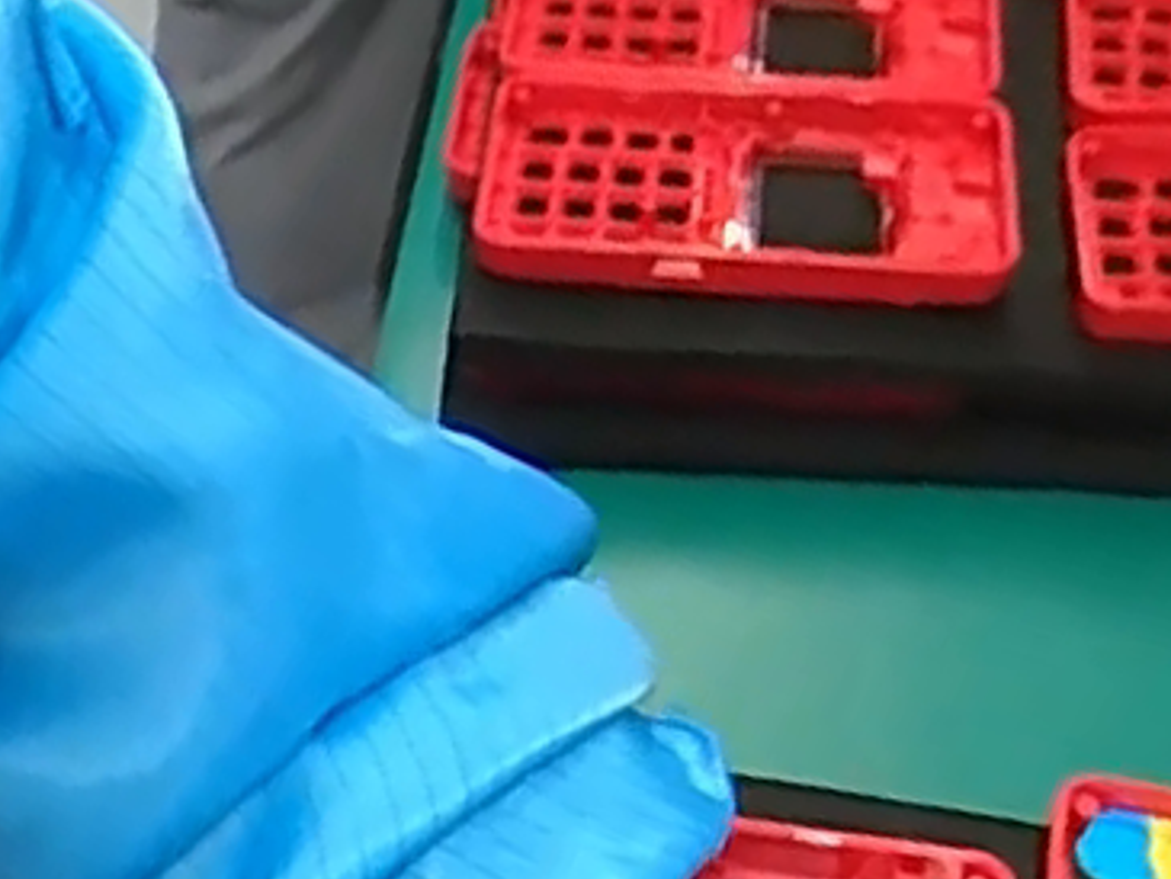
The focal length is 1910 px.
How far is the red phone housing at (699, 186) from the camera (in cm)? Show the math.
Edges: (475, 183), (1020, 210)
Real span ≈ 12.8 cm
Apparent span = √((1020 - 475)² + (210 - 183)²) = 546 px
Distance = focal length × real span / apparent span = 1910 × 12.8 / 546 = 44.8 cm
